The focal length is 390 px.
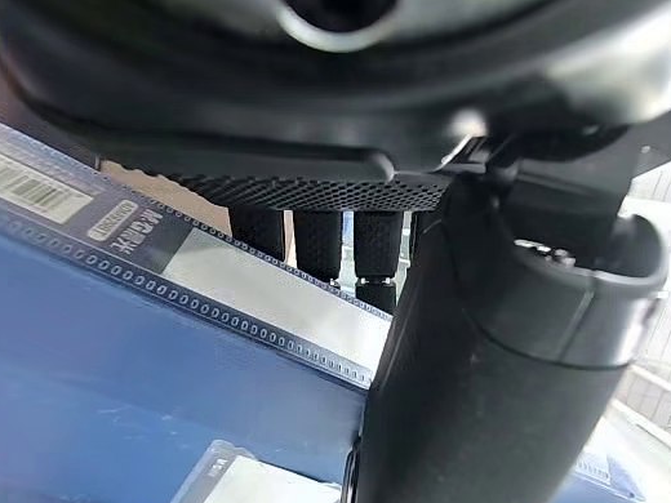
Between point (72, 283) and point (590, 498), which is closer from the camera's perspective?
point (72, 283)

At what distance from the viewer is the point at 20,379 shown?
111 millimetres

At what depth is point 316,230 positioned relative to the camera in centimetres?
13.6

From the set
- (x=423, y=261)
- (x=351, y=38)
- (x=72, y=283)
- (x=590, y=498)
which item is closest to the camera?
(x=351, y=38)

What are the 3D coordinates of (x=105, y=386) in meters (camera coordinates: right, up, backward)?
(-0.063, -0.037, -0.110)

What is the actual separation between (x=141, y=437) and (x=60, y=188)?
0.073 meters

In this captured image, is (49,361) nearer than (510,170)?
No

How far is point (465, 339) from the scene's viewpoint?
0.062 m

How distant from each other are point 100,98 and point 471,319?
6.2cm

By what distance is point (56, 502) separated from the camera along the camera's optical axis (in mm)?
132

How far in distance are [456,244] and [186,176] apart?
0.051 meters

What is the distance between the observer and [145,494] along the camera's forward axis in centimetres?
12.6

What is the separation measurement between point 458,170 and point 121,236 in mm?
84

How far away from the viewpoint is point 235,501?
0.396 feet

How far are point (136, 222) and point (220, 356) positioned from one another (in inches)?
1.70

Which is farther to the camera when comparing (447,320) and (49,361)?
(49,361)

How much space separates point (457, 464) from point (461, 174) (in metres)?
0.054

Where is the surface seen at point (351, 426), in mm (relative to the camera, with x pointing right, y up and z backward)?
(4, -48, -105)

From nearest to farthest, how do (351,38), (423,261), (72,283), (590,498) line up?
(351,38) < (423,261) < (72,283) < (590,498)

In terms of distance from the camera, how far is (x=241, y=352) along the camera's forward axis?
98 millimetres

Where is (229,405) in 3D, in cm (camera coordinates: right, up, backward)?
(-2.9, -4.2, -10.7)

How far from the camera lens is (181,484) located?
121 mm

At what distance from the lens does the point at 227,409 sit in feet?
0.351
